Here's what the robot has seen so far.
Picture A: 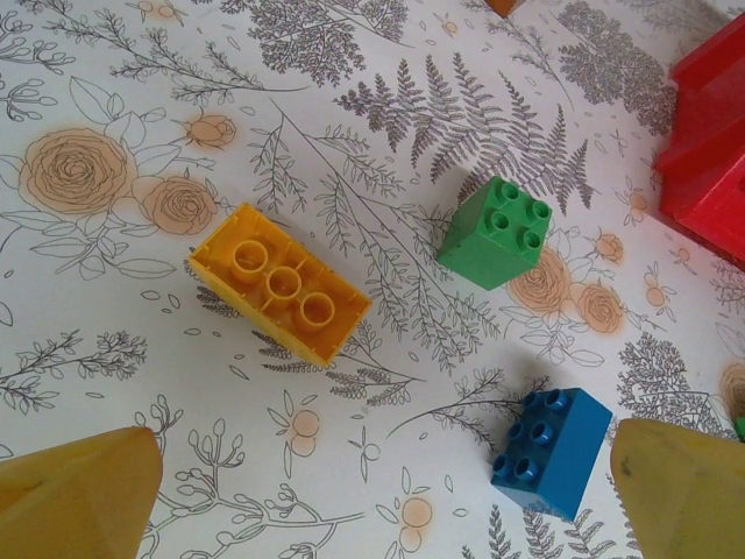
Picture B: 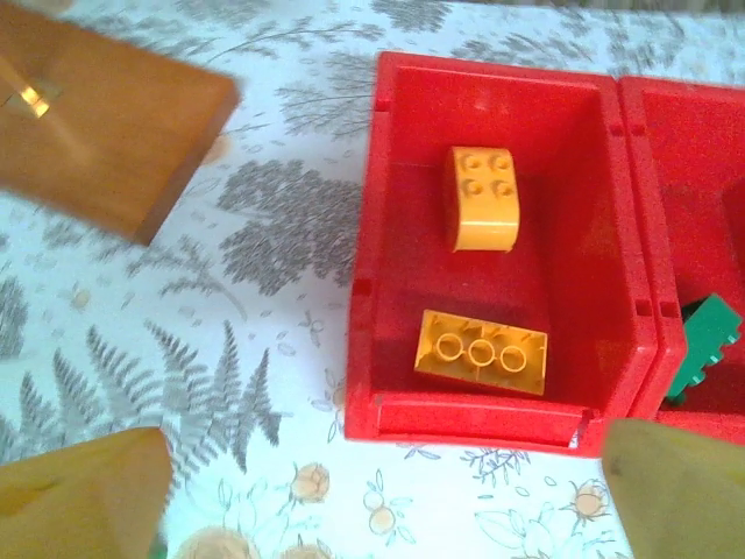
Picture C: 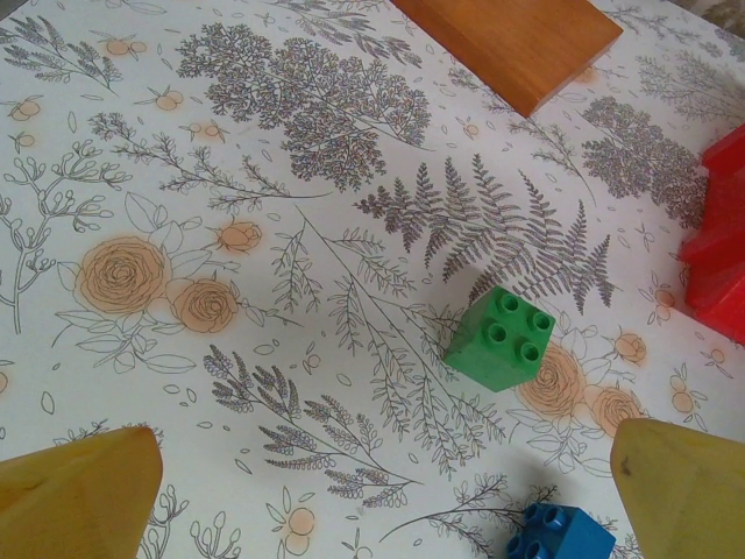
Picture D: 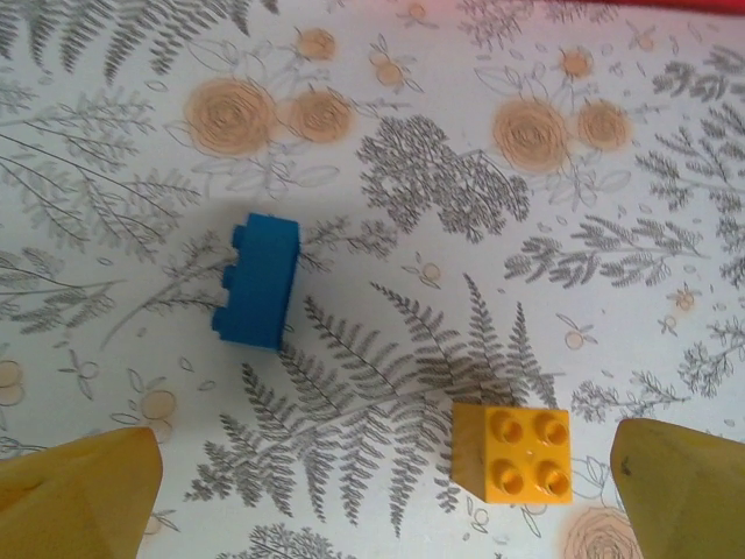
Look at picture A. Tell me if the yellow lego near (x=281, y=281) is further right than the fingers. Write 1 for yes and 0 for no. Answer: 0
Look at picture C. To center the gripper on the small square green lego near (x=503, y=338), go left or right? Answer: right
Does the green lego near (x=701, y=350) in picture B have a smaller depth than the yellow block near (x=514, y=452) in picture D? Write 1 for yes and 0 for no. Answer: 0
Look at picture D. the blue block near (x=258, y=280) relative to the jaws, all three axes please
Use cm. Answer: left 4.4 cm / up 0.1 cm / forward 7.7 cm
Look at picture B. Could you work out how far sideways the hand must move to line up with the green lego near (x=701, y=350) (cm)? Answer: right 15.8 cm
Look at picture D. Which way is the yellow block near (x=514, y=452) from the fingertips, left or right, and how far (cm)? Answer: right 4.5 cm
